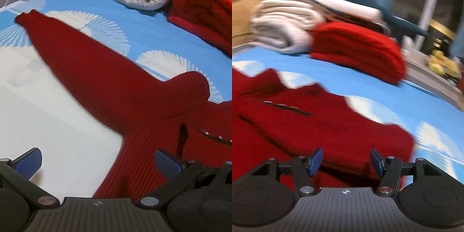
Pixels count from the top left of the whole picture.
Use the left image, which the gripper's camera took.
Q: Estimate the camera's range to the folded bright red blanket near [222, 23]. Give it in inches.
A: 20.9 in.
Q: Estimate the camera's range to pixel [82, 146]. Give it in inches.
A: 9.5 in.
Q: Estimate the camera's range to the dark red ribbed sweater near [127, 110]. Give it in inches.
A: 10.8 in.
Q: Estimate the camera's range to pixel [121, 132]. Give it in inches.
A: 10.5 in.
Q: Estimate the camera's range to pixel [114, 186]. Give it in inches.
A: 8.4 in.
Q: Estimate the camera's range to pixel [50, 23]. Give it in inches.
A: 14.5 in.
